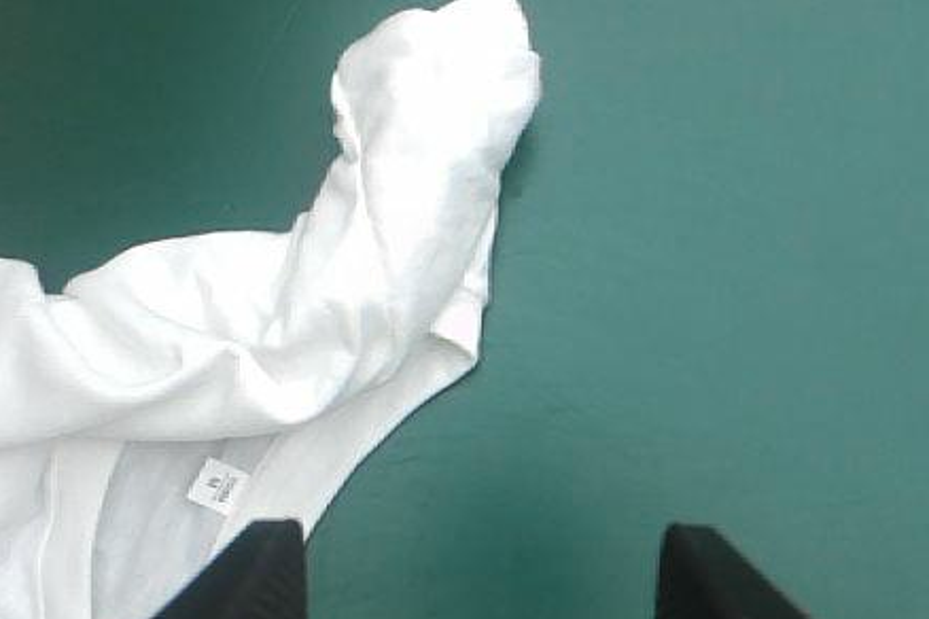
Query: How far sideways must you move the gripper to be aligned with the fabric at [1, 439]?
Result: 6 inches left
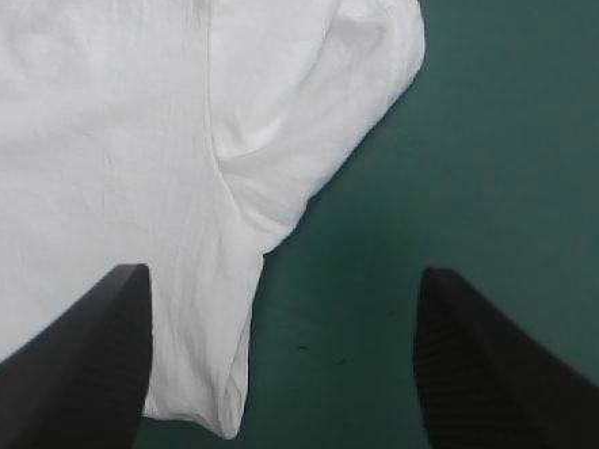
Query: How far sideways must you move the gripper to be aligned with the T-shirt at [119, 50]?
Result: 3 inches left
